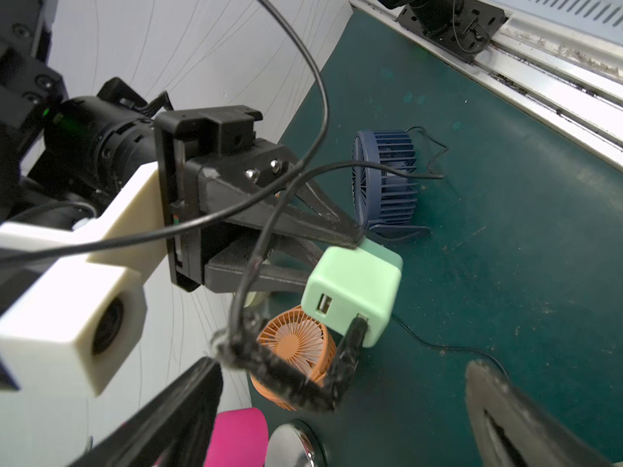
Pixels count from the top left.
How far left or right of the fingertips is the mint-green adapter plug near (354, 278) in millimeters? Number only. Positive means right. +4
Tell me whether the mint-green adapter plug near (354, 278) is above or below the gripper axis in the wrist view, and how far. (Unit: millimeters) Number only. Use signs: + is down. -16
Is the mint-green adapter plug near (354, 278) still farther away than 20 mm along the line the tool tip is pointing? Return a boolean. true
